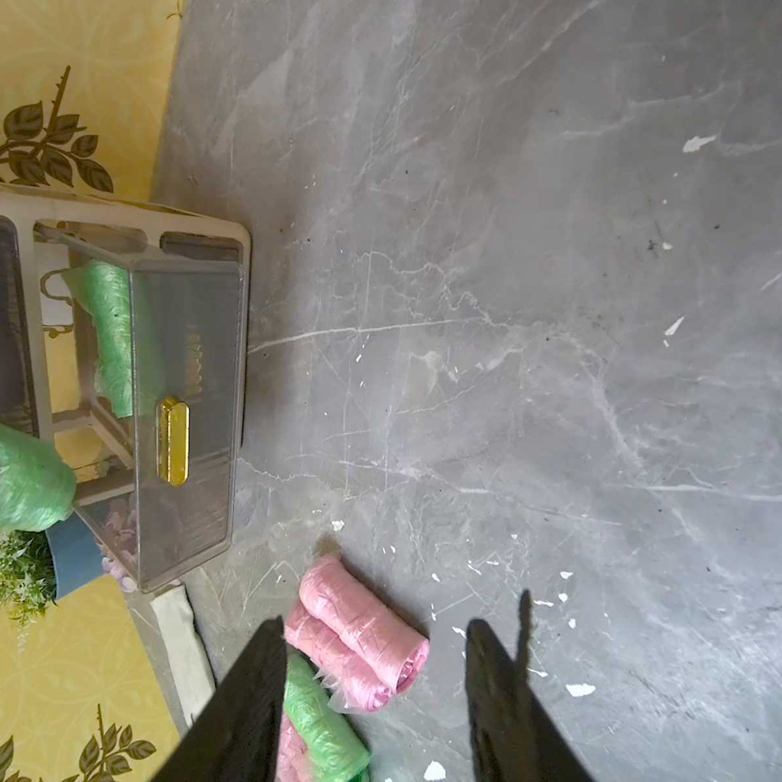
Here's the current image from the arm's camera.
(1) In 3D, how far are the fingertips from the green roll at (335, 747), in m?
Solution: roughly 0.341 m
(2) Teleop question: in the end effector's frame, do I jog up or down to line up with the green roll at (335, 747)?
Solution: The gripper should go down.
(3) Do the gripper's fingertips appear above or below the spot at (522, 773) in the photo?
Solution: The gripper's fingertips appear above the spot at (522, 773) in the photo.
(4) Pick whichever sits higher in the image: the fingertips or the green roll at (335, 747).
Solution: In the image, the fingertips appear higher than the green roll at (335, 747).
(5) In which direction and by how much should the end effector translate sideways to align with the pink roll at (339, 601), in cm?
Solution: Should be 2.0 cm left.
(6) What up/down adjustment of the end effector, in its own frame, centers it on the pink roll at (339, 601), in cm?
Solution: The gripper should go 18.6 cm down.
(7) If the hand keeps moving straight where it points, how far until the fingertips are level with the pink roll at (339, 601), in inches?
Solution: Something like 6.5 in.
